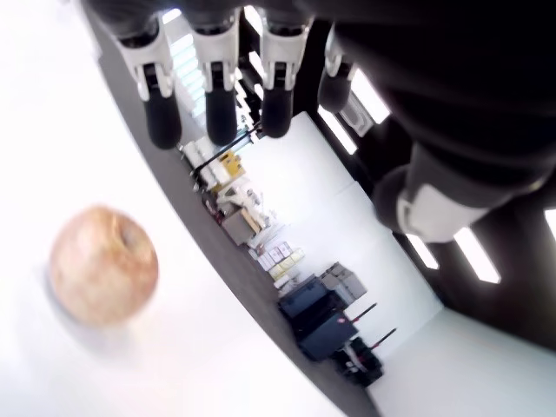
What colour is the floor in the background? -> The floor is grey.
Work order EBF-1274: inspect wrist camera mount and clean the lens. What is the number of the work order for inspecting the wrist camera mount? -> The work order number is EBF-1274.
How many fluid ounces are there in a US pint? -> There are 16 US fluid ounces in a US pint.
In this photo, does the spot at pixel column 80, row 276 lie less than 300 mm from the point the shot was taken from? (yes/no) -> Yes
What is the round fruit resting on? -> A white table
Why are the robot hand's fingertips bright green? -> They aren't green; they're black.
